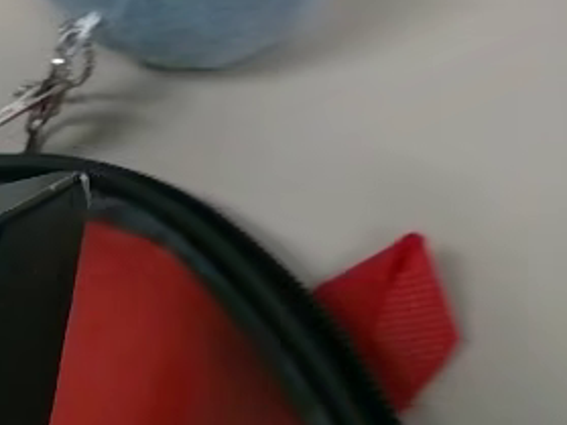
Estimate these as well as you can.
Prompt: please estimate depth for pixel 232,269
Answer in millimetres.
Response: 142 millimetres

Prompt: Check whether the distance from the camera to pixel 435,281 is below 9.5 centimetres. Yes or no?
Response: no

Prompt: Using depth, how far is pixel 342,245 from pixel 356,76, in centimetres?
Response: 5 centimetres

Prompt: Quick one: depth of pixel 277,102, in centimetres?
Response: 18 centimetres

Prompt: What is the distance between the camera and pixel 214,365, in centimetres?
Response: 14 centimetres

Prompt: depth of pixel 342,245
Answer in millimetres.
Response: 158 millimetres

